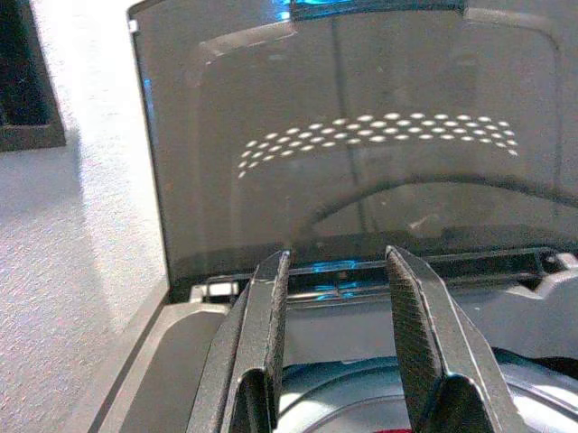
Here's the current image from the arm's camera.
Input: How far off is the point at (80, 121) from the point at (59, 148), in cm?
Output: 4.4 cm.
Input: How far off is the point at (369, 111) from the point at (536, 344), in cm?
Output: 29.2 cm.
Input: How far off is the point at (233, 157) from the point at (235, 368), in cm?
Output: 29.4 cm.
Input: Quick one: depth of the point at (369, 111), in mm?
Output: 344 mm.
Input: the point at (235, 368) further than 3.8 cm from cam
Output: Yep.
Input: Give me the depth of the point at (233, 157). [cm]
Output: 34.7 cm.
